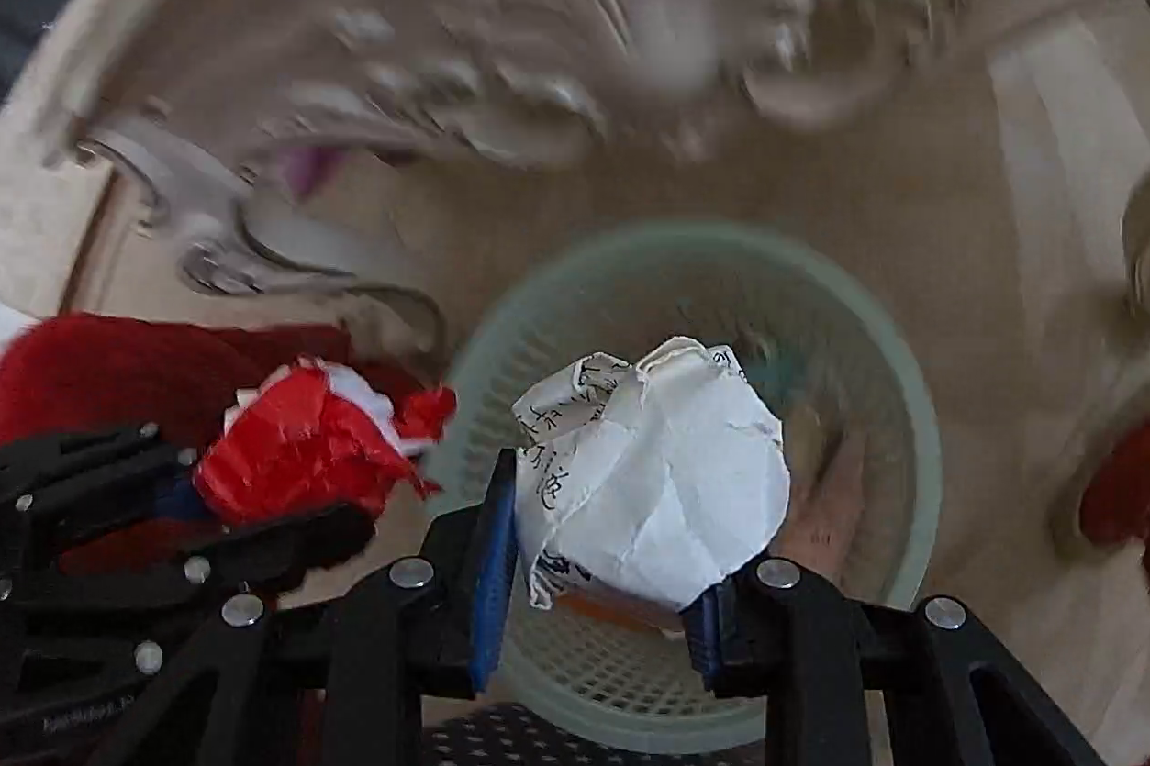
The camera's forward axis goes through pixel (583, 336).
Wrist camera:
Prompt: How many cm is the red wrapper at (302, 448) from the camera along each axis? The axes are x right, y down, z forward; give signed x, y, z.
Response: (-7.3, 3.1, 12.5)

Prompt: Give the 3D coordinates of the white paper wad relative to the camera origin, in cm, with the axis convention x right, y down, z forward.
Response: (1.0, 2.5, 8.9)

